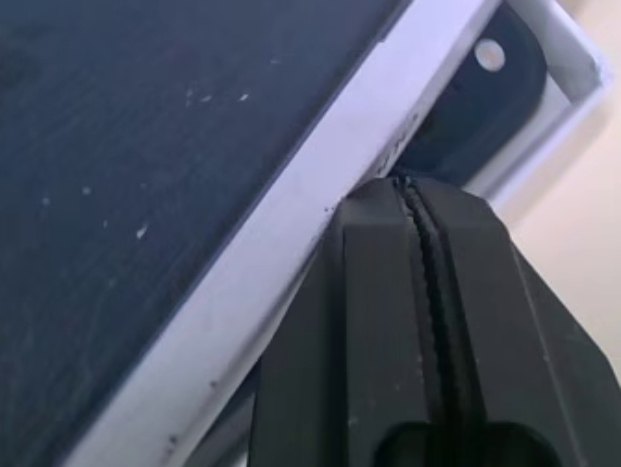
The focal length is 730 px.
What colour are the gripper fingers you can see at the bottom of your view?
Black or dark grey

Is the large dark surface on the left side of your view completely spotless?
No, the large dark surface on the left has several small pale specks on it.

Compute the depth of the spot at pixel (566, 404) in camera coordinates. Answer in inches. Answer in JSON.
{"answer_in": 2.4}

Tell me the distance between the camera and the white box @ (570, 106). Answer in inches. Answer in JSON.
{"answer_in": 5.8}

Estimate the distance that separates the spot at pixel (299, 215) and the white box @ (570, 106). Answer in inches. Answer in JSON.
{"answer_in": 3.2}

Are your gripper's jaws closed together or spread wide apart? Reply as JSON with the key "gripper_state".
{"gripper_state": "closed together"}

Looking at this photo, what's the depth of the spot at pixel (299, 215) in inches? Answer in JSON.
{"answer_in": 3.6}

